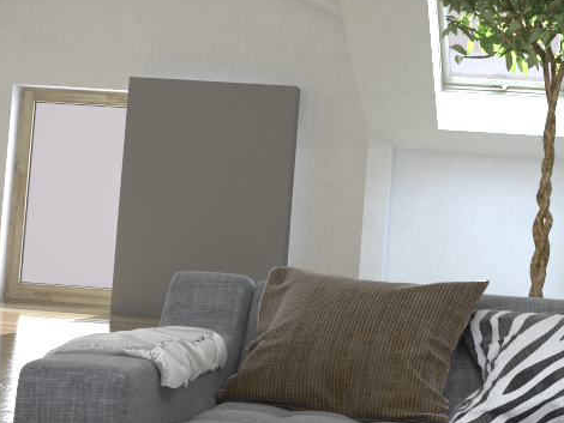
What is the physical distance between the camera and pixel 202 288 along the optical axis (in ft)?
8.96

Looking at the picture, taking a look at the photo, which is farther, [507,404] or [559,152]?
[559,152]

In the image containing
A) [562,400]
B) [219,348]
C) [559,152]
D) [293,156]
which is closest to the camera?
[562,400]

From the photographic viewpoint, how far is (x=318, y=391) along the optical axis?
2369mm

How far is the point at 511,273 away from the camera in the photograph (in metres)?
8.98

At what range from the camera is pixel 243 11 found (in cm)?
1047

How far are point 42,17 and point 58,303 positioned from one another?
2.83 m

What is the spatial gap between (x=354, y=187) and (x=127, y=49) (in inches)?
103

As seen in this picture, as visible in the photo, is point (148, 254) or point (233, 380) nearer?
point (233, 380)

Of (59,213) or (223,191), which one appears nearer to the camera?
(223,191)

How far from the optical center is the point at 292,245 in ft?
33.7

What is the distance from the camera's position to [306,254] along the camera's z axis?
10.2 metres

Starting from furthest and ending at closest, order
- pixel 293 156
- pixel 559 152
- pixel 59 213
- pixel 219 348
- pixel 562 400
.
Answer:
pixel 59 213
pixel 293 156
pixel 559 152
pixel 219 348
pixel 562 400

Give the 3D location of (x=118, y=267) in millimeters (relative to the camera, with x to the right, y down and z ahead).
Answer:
(-1513, 528, 10290)

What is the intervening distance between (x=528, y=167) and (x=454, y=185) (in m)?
0.66

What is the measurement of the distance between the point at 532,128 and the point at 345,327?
6.57 meters

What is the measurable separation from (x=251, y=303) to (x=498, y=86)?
637 cm

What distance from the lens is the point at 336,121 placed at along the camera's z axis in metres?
10.2

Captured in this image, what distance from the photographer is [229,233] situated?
1007 cm

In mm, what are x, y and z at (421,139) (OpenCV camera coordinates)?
(1188, -613, 8995)

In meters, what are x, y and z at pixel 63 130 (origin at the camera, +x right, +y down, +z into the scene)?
(-2.16, -0.82, 11.03)

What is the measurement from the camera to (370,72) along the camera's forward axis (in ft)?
26.6

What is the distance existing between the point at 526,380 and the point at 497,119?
6658 mm
